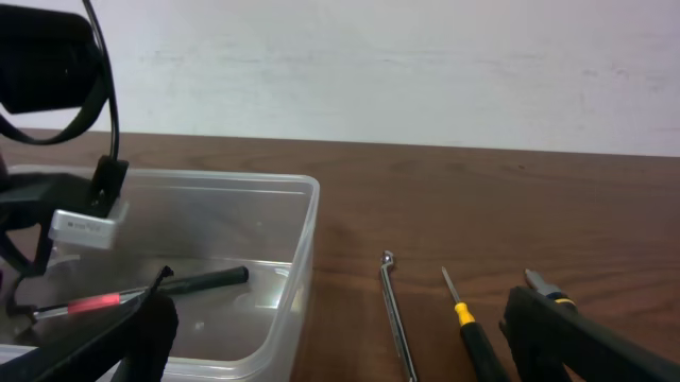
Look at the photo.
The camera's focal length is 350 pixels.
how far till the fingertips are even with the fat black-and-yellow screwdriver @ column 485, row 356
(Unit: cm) 10.6 cm
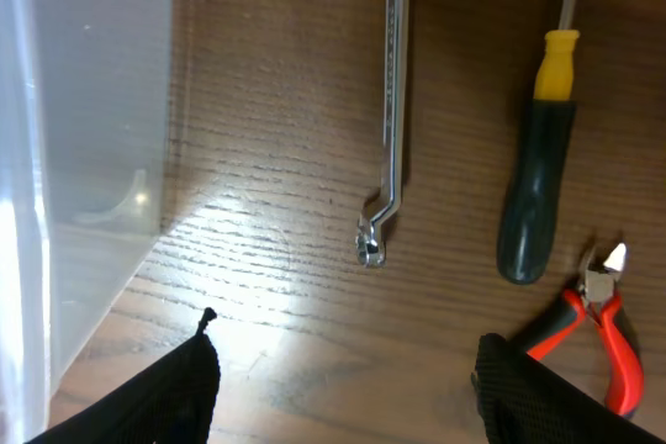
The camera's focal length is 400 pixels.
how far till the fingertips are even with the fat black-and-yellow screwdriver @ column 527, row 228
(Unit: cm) 7.3 cm
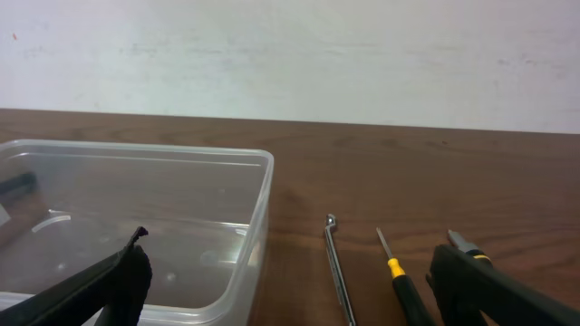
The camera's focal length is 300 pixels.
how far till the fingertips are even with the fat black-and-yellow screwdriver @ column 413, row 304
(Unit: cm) 10.5 cm
